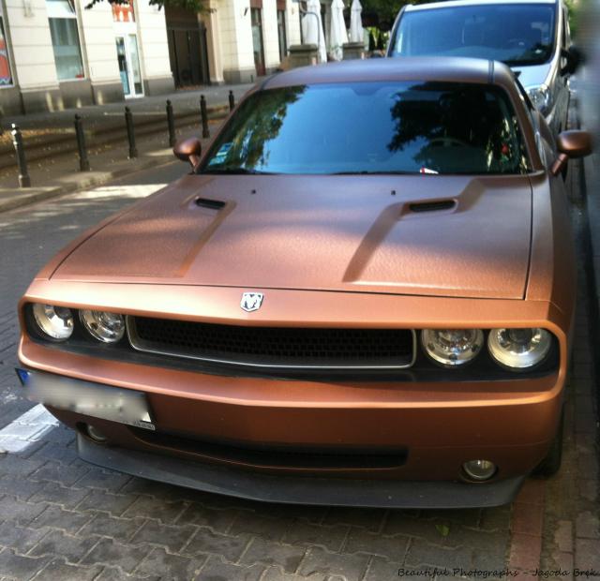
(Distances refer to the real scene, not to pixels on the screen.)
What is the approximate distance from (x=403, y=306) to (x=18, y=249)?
6379 mm

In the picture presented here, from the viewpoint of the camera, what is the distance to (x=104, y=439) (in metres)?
3.04

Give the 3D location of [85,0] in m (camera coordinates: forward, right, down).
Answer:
(24.28, -6.79, -9.19)

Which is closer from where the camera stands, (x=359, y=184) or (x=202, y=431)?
(x=202, y=431)

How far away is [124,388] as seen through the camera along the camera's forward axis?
2674 millimetres

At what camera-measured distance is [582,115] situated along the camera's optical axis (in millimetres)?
10781

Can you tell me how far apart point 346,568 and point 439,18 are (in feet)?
29.5

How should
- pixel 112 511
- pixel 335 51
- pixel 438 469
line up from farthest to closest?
pixel 335 51 → pixel 112 511 → pixel 438 469

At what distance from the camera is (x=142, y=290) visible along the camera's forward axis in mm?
2697

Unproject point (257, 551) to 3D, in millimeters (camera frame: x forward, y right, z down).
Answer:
(2795, -156, 952)

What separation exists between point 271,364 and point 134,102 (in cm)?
2418

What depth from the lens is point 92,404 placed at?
9.14 ft

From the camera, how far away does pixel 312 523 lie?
2.93 metres

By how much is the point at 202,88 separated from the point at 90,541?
3178cm

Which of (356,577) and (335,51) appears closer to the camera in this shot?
(356,577)

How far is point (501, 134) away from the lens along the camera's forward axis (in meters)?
3.84

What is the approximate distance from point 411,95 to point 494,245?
1644 mm

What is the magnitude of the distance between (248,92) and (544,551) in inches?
124

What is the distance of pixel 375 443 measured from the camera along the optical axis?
250 centimetres

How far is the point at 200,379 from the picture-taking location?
2594 millimetres

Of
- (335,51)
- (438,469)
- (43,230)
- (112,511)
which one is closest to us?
(438,469)

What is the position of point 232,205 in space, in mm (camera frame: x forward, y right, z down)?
(3334, -292, -369)

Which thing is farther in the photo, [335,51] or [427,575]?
[335,51]
